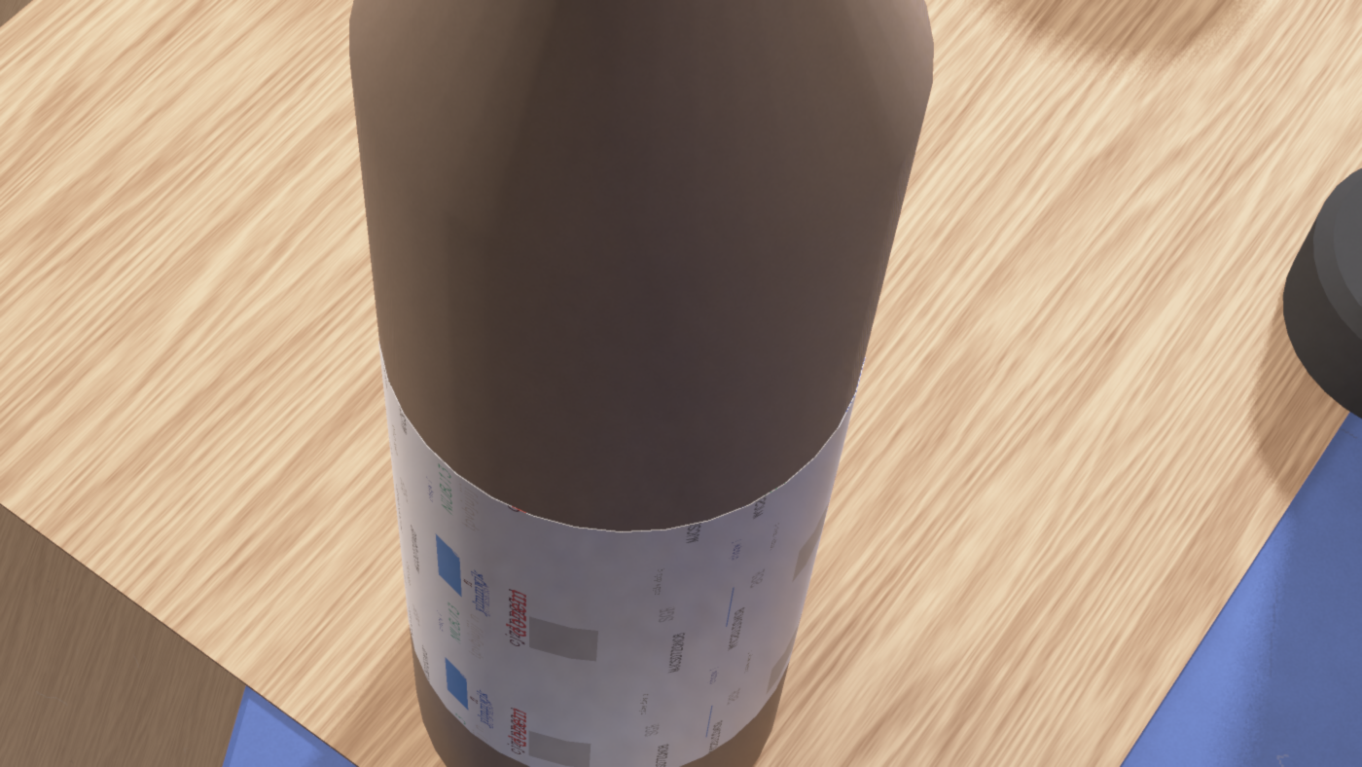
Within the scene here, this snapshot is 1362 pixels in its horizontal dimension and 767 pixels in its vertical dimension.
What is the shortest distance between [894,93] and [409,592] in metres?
0.19

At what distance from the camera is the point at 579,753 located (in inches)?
18.11

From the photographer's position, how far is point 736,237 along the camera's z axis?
30.7cm

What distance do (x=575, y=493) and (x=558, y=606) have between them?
4.5 centimetres

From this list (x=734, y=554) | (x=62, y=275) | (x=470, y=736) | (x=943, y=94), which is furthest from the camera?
(x=943, y=94)

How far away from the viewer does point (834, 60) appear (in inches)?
11.95

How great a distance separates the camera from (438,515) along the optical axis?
1.309ft

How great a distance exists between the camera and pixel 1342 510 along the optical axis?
566mm

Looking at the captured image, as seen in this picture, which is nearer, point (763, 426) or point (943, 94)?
point (763, 426)

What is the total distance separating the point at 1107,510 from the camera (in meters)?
0.56

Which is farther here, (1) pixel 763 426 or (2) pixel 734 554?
(2) pixel 734 554

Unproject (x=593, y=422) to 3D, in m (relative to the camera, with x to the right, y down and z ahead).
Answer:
(-0.014, 0.006, 0.343)

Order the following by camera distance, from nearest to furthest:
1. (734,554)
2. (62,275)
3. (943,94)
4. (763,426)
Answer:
1. (763,426)
2. (734,554)
3. (62,275)
4. (943,94)

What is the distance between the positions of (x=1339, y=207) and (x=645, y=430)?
29.1 centimetres

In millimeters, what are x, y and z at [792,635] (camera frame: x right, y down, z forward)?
(24, 54, 469)

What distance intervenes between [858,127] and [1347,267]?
28.9 centimetres

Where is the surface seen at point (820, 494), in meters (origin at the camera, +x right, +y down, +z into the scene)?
(0.026, 0.021, 0.407)

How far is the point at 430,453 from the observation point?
1.250ft

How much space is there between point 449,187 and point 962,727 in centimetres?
26.3

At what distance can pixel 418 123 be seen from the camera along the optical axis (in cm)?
31.0

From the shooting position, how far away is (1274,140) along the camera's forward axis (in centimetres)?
62.6

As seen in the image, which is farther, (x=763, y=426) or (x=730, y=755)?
(x=730, y=755)

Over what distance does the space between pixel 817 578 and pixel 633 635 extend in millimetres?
142
